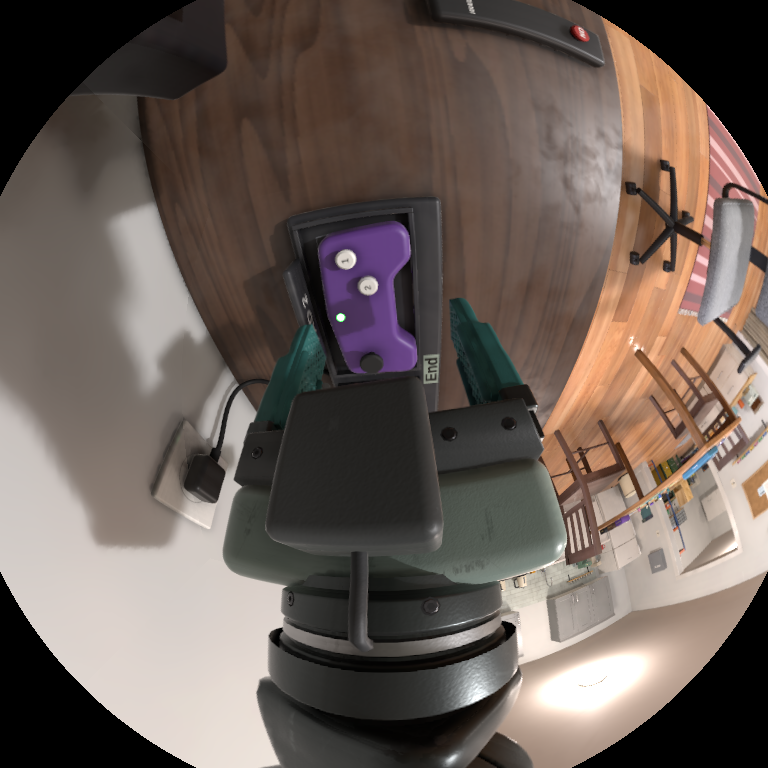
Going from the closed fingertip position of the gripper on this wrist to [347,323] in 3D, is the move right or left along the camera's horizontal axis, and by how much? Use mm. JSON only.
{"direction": "left", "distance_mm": 29}

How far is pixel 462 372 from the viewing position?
0.13 meters

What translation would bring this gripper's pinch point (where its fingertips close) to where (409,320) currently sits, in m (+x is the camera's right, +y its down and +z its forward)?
(0.024, -0.024, 0.073)

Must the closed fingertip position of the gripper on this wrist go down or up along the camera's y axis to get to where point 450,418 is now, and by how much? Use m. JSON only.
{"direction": "down", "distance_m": 0.044}

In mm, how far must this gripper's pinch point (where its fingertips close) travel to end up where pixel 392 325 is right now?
53

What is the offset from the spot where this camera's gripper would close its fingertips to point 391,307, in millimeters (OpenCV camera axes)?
(6, -26, 39)

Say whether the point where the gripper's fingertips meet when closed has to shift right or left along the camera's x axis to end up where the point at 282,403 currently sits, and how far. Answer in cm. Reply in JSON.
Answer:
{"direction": "left", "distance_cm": 4.3}

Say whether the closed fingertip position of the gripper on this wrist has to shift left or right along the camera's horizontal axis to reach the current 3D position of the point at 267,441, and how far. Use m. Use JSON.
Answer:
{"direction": "left", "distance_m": 0.038}

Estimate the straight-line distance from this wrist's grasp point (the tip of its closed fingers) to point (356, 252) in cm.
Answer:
6.0

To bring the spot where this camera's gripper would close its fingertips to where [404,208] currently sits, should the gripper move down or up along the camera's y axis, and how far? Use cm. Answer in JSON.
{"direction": "up", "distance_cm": 9.0}

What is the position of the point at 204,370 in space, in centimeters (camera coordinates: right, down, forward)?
(-20.1, -1.5, 24.0)

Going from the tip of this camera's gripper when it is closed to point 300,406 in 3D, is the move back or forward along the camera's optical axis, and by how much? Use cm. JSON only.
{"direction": "back", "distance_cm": 9.9}

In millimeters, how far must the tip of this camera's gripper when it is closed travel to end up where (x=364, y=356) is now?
56

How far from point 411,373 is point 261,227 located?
0.21 metres

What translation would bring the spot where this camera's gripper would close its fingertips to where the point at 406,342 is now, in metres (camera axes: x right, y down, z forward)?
(0.020, -0.002, 0.064)

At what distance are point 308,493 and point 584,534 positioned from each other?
4648 mm

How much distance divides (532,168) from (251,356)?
342mm

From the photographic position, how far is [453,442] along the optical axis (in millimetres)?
67

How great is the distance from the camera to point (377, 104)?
0.353 feet

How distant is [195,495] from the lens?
178 millimetres
